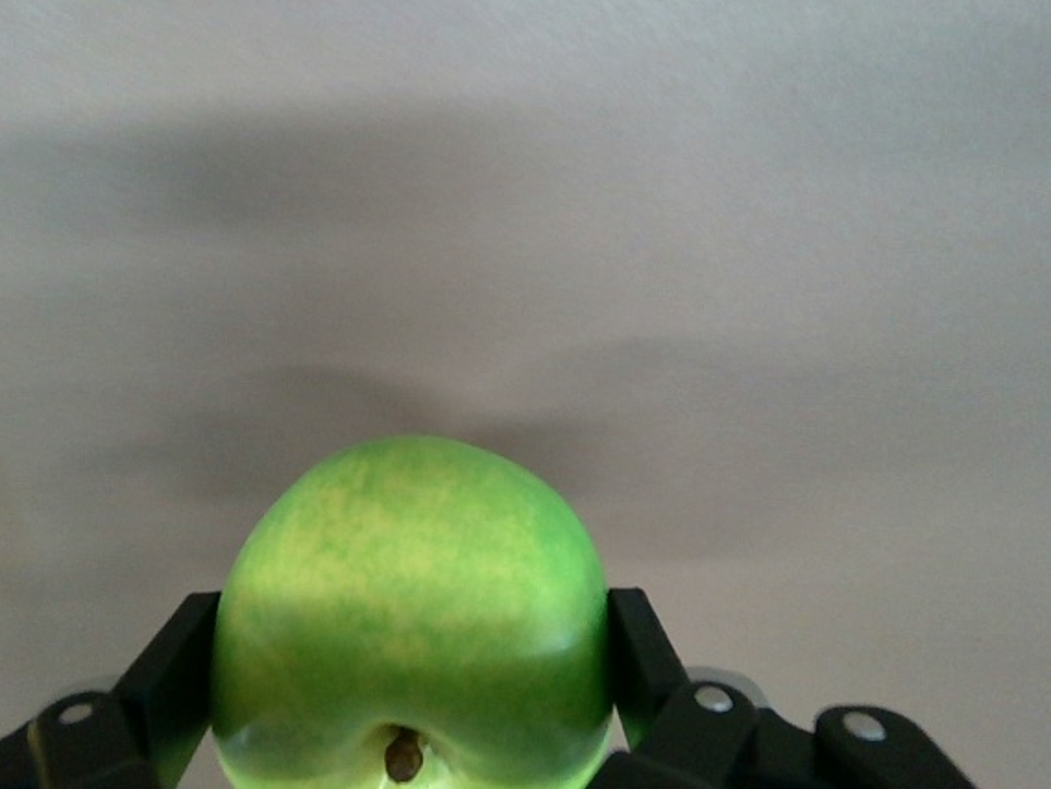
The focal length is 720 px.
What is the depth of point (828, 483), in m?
0.233
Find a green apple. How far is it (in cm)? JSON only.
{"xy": [412, 631], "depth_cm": 11.8}
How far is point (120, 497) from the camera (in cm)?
24.3
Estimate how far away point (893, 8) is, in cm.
18.1
